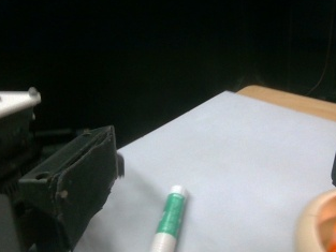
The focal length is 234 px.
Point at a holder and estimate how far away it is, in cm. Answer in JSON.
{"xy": [319, 222], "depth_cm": 16.2}
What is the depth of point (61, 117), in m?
0.844
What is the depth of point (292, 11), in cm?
126.6
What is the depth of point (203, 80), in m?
1.253
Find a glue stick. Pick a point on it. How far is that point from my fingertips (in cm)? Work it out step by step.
Where the fingertips would meet: pixel (218, 136), depth ≈ 11.2 cm
Glue stick: pixel (168, 217), depth ≈ 27.3 cm
Ahead = object depth - fingertip depth = 27.3 - 11.2 = 16.1 cm
Right of the fingertips ≈ -4.6 cm
Down from the fingertips ≈ 10.4 cm
Straight-line distance = sqrt(ahead^2 + right^2 + down^2) = sqrt(16.1^2 + (-4.6)^2 + 10.4^2) = 19.7 cm
